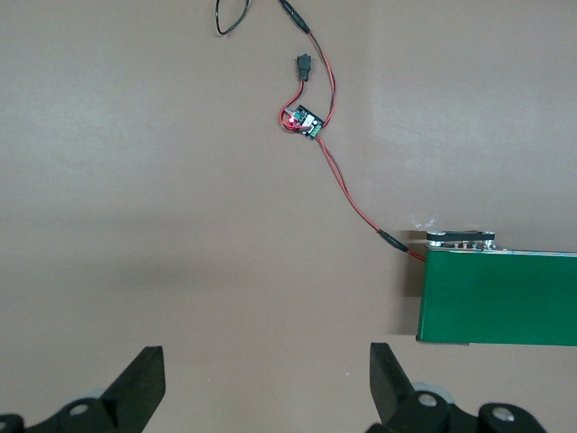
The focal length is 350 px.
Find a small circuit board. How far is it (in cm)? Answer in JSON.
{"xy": [301, 117], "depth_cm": 55.3}
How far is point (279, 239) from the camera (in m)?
0.594
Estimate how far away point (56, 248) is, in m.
0.585
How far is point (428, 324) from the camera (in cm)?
55.2
